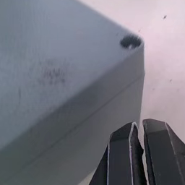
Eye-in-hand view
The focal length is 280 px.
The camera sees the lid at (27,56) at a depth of 4 in.
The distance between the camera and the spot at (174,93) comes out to 6 in.
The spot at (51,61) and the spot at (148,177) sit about 2 in from each other.
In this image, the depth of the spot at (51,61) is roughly 4 in.
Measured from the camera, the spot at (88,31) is 4 in away.
